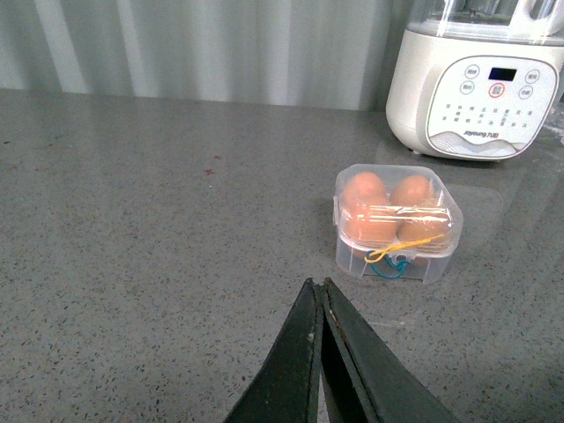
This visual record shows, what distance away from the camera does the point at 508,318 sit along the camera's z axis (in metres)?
0.265

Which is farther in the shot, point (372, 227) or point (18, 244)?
point (18, 244)

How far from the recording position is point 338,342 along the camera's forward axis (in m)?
0.073

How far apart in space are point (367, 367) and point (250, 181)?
1.263 feet

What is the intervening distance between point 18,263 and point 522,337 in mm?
399

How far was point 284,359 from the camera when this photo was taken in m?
0.067

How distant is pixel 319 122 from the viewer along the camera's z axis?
2.216 ft

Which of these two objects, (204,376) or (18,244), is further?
(18,244)

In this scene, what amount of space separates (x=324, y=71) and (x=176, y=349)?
2.065ft

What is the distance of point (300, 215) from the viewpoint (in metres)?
0.377

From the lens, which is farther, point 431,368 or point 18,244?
point 18,244

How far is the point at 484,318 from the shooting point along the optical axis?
264mm

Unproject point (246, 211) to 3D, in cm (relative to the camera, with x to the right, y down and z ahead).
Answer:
(-3.8, -0.6, 37.9)

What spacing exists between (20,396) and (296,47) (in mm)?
676

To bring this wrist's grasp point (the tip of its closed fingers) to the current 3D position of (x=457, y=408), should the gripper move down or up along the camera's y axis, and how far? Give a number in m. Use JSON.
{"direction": "down", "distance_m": 0.091}

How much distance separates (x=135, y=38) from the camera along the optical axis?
69.3 centimetres

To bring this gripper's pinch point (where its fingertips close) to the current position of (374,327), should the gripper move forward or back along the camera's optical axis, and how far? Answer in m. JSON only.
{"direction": "forward", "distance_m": 0.151}

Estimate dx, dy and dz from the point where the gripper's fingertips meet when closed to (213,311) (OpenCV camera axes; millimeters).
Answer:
(-59, 48, 156)

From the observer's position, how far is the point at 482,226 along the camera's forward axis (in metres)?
0.379

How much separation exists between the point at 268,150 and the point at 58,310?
357mm

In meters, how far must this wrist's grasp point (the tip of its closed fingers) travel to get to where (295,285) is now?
0.187

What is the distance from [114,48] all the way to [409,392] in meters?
0.829

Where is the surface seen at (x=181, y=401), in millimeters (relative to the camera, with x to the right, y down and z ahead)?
(-57, 105, 199)

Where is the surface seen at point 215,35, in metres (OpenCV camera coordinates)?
(-0.129, -0.356, 0.685)

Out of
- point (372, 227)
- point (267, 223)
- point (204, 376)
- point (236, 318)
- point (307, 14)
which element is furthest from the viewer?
point (307, 14)

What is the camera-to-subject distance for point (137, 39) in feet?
2.278

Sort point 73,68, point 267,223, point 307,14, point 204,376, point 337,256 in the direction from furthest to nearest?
point 73,68, point 307,14, point 267,223, point 337,256, point 204,376
